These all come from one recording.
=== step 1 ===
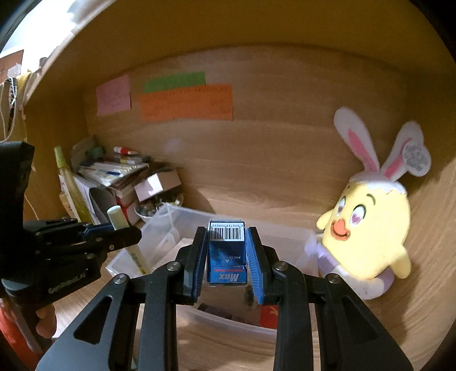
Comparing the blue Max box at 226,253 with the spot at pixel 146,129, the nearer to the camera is the blue Max box at 226,253.
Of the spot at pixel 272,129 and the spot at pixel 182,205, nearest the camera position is the spot at pixel 272,129.
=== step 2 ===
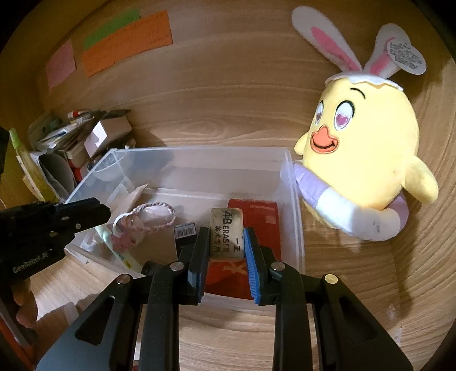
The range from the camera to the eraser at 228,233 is 11.8 centimetres.
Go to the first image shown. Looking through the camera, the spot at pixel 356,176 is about 21.1 centimetres away.
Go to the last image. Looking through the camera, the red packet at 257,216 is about 18.5 centimetres away.
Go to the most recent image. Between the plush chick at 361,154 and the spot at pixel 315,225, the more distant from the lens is the spot at pixel 315,225.
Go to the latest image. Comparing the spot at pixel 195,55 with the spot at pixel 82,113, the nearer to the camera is the spot at pixel 195,55.
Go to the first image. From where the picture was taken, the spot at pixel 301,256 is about 26.7 centimetres away.
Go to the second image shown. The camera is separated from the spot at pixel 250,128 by 26.5 centimetres.
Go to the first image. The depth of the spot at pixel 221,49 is 22.3 centimetres.
